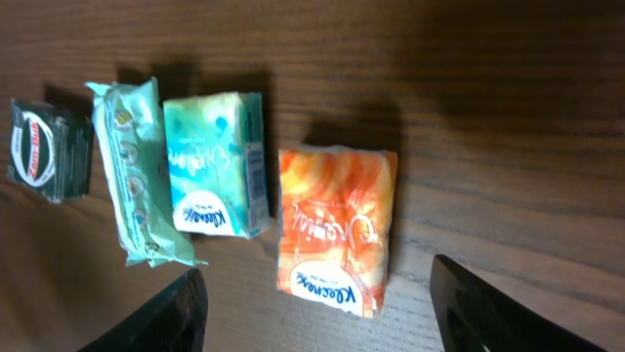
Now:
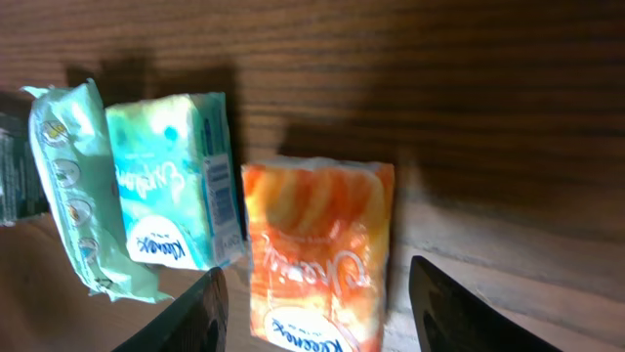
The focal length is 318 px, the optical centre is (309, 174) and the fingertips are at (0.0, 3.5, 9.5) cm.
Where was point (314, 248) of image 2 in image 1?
[336, 212]
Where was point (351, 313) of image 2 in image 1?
[362, 264]
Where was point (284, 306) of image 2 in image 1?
[308, 260]
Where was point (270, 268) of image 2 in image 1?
[299, 229]
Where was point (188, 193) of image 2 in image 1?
[232, 171]
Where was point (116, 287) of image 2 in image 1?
[162, 251]
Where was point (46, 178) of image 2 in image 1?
[108, 158]
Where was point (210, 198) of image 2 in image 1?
[248, 176]
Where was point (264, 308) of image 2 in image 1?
[291, 263]
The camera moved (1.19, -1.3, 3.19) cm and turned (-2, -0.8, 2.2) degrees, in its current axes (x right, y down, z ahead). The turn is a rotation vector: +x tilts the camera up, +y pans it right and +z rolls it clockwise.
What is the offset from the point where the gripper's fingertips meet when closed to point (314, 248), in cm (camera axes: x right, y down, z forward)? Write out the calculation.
Match in image 1: (336, 212)
Lens distortion: small
Corrected for the turn = (336, 212) rotated by (2, 0.8, -2.2) degrees = (342, 200)
Shift in y = 200 − 248 = -48 px
Pixels from centre = 200 − 174 = 26 px
Depth = (focal length × move down − pixels from centre × move ahead) ÷ shift = (318 × (-1.3) − 26 × 3.19) ÷ (-48) = (-413.4 − 82.94) ÷ (-48) = -496.34 ÷ (-48) = 10.3 cm
Right of the camera = (x − centre x) × depth ÷ focal length = (314 − 309) × 10.3 ÷ 318 = 0.2 cm
Down from the camera = (y − centre y) × depth ÷ focal length = (248 − 174) × 10.3 ÷ 318 = 2.4 cm
From the fingertips = (right, down, depth) − fingertips = (0.2, 2.4, 10.3) − (0.0, 3.5, 9.5) = (0.2, -1.1, 0.8) cm
Would closing now pinch that exact spot? maybe
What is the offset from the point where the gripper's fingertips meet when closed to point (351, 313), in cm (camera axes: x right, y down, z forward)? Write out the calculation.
Match in image 1: (362, 264)
Lens distortion: small
Corrected for the turn = (362, 264) rotated by (2, 0.8, -2.2) degrees = (369, 250)
Shift in y = 250 − 313 = -63 px
Pixels from centre = 250 − 174 = 76 px
Depth = (focal length × move down − pixels from centre × move ahead) ÷ shift = (318 × (-1.3) − 76 × 3.19) ÷ (-63) = (-413.4 − 242.44) ÷ (-63) = -655.84 ÷ (-63) = 10.4 cm
Right of the camera = (x − centre x) × depth ÷ focal length = (351 − 309) × 10.4 ÷ 318 = 1.4 cm
Down from the camera = (y − centre y) × depth ÷ focal length = (313 − 174) × 10.4 ÷ 318 = 4.5 cm
From the fingertips = (right, down, depth) − fingertips = (1.4, 4.5, 10.4) − (0.0, 3.5, 9.5) = (1.4, 1.0, 0.9) cm
Would closing now pinch that exact spot? maybe
